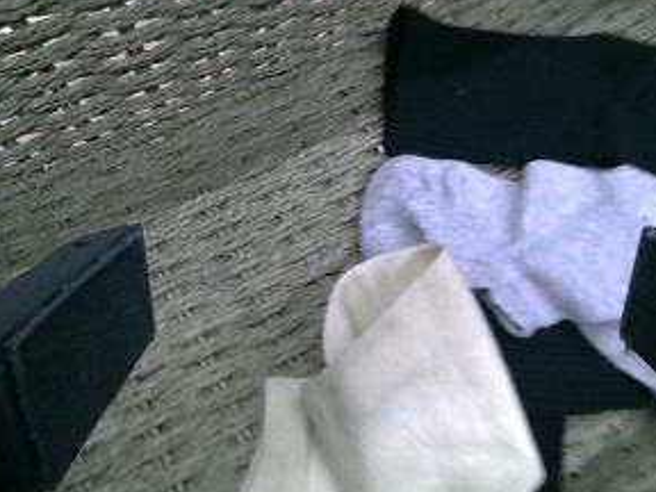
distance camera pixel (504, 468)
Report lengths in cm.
Pixel (504, 468) sits about 16.0 cm away.

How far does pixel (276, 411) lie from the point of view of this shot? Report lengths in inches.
Roughly 6.9 in from the viewpoint.

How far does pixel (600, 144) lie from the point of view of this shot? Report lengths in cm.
It's 21.4 cm away.

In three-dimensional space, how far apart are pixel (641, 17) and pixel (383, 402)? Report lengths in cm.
My estimate is 24.7 cm.

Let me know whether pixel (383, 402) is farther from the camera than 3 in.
yes

